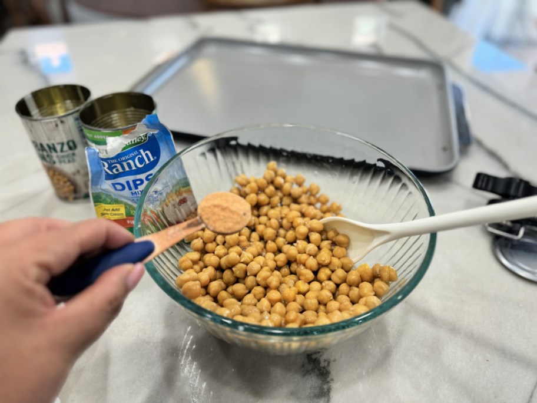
### How far into the scene is the pile of chickpeas, counting from the camera (inches)? Tell me briefly.
Roughly 16.4 inches.

### What is the distance between the camera and the measuring spoon at pixel <156, 243> (inches)? Tell me briefly.
Depth: 12.6 inches.

### What depth would a depth sensor at the camera report for the metal baking tray (inches)? Tell me briefly.
Roughly 25.6 inches.

### Work out whether the opened tin can at pixel <58, 136> or pixel <265, 115> is the more distant one. Tell me briefly.
Pixel <265, 115> is further.

### Please report the distance between the lens and the ranch dip mix packet. In inches, please. Tell me briefly.
Somewhere near 15.6 inches.

